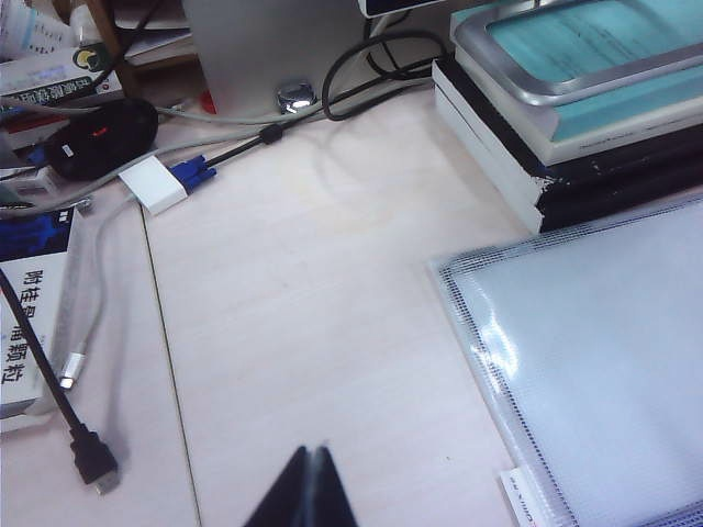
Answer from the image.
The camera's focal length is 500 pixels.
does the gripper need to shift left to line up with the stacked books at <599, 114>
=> no
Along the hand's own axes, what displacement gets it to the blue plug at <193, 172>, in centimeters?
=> 15.6 cm left; 7.7 cm down; 40.0 cm forward
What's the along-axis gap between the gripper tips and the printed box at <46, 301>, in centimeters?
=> approximately 25.7 cm
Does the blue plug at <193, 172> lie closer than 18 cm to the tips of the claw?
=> no
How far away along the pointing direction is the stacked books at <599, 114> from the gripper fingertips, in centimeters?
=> approximately 34.9 cm
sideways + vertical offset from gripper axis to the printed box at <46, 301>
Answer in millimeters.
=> 235 mm left; 132 mm down
